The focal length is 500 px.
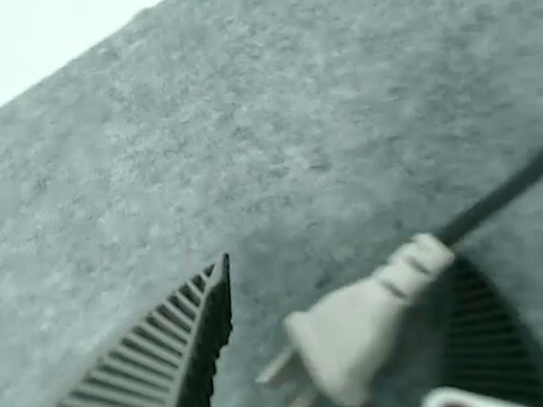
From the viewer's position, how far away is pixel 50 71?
18.7cm

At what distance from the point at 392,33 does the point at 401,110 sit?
0.082ft

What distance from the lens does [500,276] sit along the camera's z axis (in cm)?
10.8

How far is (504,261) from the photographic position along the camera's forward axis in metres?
0.109

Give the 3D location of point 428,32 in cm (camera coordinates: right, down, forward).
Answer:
(4.3, -4.7, 13.5)

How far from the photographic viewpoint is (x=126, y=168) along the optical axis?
15.7cm

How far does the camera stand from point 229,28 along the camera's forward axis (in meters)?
0.162

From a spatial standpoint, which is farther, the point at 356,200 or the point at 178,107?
the point at 178,107

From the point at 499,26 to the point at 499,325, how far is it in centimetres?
7.8

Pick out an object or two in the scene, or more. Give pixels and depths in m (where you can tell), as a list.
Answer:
- plug [357, 333]
- mat [264, 83]: 0.149 m

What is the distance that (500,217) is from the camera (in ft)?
0.368

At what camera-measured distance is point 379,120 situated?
0.430 ft

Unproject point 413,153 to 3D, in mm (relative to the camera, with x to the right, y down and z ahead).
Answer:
(36, -13, 125)

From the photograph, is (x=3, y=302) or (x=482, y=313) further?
(x=3, y=302)

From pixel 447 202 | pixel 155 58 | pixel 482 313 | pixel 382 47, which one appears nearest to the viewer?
pixel 482 313

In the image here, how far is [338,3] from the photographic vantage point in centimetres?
15.0

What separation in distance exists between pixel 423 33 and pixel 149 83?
8.8 cm

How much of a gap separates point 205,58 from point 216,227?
0.193 feet
